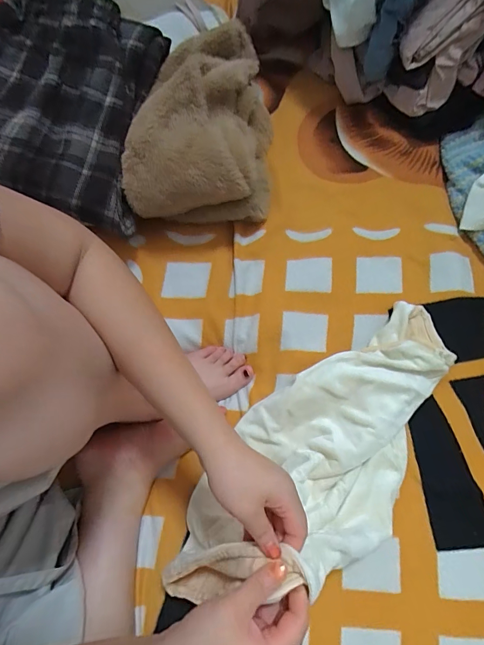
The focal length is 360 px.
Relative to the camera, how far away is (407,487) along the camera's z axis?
46.2 cm

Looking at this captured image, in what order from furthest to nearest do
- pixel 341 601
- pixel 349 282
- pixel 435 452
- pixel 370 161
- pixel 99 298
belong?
pixel 370 161, pixel 349 282, pixel 435 452, pixel 341 601, pixel 99 298

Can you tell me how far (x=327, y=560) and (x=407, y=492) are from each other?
17.8cm

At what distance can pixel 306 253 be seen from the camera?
1.832ft

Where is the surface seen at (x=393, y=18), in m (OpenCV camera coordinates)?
(0.210, -0.422, 0.510)

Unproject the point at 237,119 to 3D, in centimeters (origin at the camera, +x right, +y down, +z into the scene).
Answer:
(-0.6, -28.9, 52.1)

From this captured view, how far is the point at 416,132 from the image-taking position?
604 mm

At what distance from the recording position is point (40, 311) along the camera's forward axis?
0.21 meters

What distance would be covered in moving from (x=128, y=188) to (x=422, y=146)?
48.0 cm

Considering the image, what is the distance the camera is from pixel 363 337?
519 millimetres

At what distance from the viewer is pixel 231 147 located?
0.46 metres

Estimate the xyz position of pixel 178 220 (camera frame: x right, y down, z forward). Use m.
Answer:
(-0.094, -0.151, 0.539)

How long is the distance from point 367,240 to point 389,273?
2.36 inches

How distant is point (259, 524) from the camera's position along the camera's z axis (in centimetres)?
30.1

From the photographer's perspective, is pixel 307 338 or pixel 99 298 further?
pixel 307 338

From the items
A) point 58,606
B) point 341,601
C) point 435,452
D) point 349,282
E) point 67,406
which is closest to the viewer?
point 67,406

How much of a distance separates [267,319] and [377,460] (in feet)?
0.76

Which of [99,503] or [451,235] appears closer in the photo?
[99,503]

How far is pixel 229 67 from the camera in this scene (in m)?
0.51

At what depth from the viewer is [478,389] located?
50.0cm

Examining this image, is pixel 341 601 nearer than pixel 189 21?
Yes

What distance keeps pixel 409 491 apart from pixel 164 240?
486 millimetres

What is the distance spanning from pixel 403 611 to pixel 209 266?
19.70 inches
